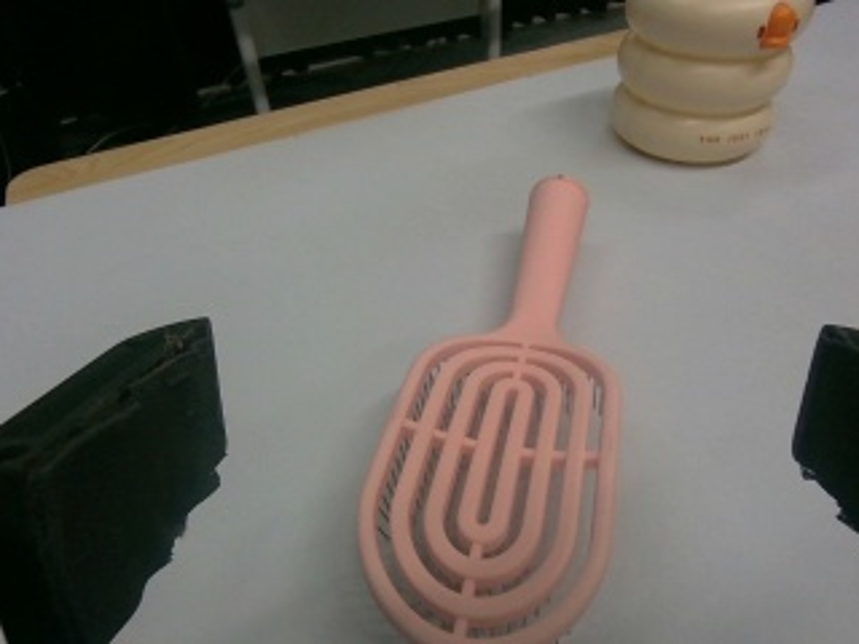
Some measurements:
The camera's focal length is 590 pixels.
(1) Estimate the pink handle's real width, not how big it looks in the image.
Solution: 0.9 inches
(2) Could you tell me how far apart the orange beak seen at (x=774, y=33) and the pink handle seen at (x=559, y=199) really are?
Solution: 6.1 inches
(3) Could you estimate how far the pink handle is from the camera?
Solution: 11.2 inches
